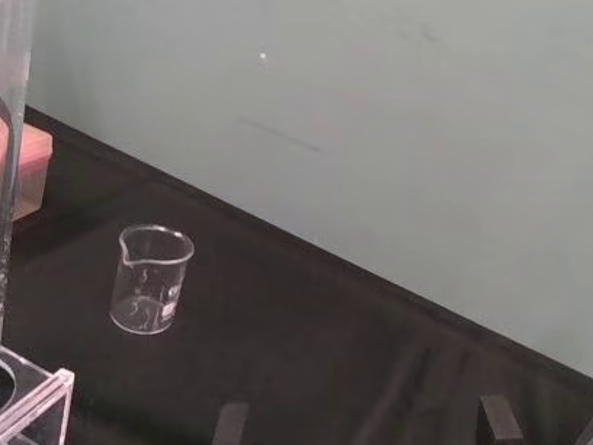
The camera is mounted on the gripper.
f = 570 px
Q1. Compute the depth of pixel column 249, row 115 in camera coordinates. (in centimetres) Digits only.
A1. 76.6

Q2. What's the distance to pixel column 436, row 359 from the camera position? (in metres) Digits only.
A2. 0.381

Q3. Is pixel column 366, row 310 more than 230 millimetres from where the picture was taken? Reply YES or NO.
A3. YES.

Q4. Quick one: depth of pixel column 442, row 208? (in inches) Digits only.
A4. 27.6

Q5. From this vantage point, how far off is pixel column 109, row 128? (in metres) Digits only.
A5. 0.867

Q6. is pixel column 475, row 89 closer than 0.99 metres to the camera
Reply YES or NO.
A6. YES.

